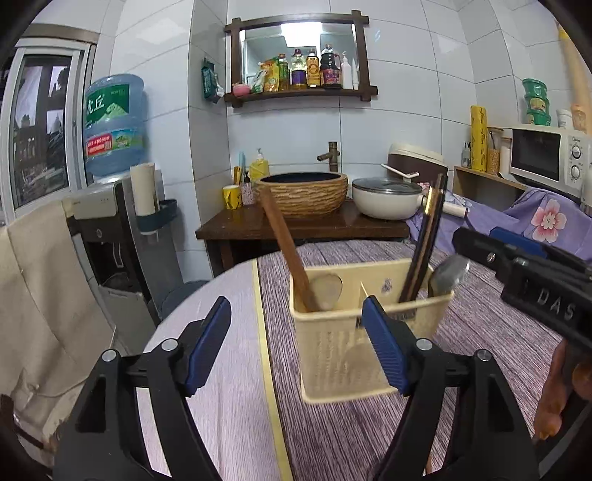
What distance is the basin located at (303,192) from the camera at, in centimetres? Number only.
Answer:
77.1
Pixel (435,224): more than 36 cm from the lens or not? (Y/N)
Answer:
N
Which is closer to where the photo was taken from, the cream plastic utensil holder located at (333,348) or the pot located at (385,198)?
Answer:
cream plastic utensil holder
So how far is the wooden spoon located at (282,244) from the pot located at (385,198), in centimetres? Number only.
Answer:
64.1
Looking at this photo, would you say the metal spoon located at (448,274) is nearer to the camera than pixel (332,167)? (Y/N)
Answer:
Y
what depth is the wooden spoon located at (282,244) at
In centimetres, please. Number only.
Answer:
20.2
